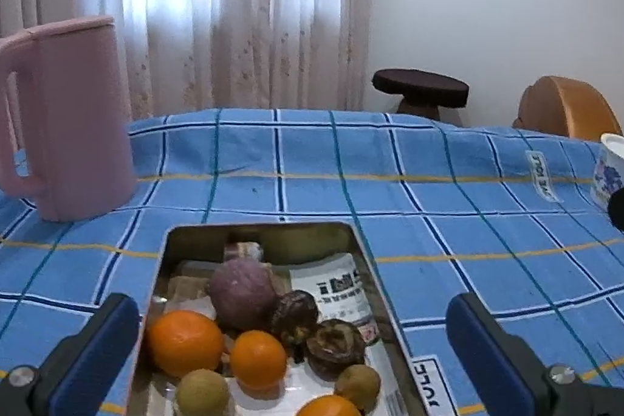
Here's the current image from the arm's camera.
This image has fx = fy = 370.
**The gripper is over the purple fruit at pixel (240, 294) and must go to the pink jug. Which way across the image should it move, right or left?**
left

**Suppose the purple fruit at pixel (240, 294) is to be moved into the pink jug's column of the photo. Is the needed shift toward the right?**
no

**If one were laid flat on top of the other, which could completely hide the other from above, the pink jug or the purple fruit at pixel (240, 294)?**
the pink jug

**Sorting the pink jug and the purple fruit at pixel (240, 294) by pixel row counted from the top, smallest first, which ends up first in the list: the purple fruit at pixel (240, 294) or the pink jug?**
the pink jug

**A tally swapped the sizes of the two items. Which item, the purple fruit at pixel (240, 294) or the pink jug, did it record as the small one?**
the pink jug

